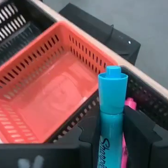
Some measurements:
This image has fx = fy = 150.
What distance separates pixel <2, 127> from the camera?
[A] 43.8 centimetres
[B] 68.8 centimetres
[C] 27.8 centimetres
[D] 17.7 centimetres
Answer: [D]
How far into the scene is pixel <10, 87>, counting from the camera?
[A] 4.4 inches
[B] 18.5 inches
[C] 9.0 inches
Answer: [C]
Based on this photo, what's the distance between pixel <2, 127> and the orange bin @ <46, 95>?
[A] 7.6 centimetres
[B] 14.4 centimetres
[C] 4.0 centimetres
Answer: [A]
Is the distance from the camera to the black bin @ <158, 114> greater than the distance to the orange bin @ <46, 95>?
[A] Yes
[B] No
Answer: [B]
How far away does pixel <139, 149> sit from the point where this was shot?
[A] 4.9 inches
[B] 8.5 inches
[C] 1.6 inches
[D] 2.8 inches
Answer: [D]
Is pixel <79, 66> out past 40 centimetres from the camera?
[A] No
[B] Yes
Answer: [A]
